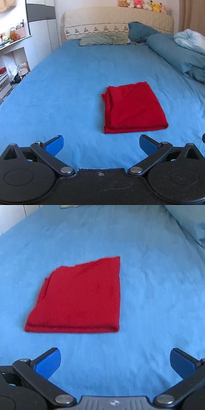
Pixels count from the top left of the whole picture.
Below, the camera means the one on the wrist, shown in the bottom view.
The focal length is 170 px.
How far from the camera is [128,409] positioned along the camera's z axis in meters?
0.053

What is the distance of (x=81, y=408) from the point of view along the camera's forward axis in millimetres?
54

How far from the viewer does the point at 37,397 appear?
0.189ft

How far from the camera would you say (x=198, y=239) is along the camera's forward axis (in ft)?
2.002

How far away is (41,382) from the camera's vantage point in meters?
0.070

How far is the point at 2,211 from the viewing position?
3.805 ft

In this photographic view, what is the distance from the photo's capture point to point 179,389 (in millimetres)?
61

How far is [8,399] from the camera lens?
5.3cm
